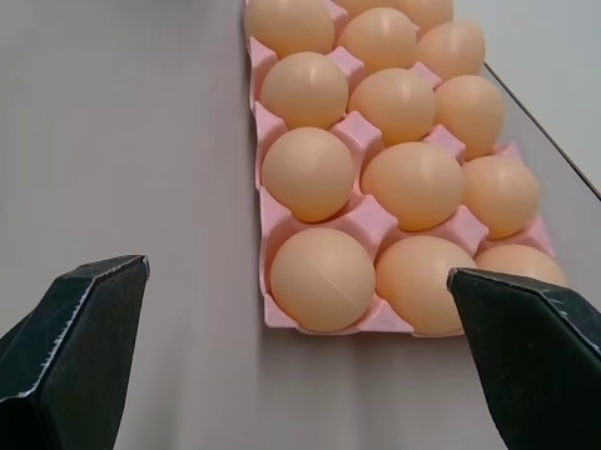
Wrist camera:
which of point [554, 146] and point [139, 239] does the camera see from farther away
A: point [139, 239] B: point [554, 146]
B

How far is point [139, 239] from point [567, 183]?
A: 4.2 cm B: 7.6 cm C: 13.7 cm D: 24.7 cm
D

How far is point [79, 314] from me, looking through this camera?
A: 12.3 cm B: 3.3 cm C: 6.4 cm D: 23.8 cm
C

